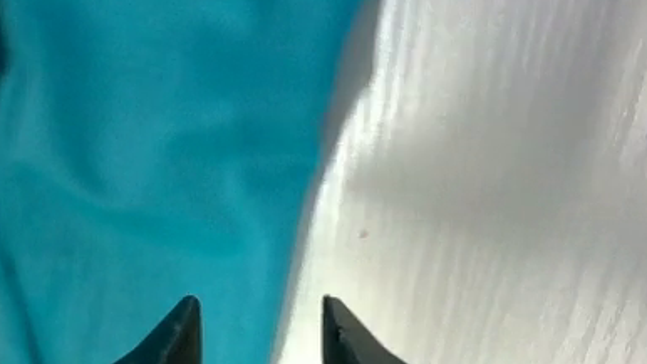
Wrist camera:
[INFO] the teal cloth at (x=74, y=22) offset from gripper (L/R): 0.054m left.
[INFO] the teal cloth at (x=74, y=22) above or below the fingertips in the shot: Above.
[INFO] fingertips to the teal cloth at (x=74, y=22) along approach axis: 0.087m.
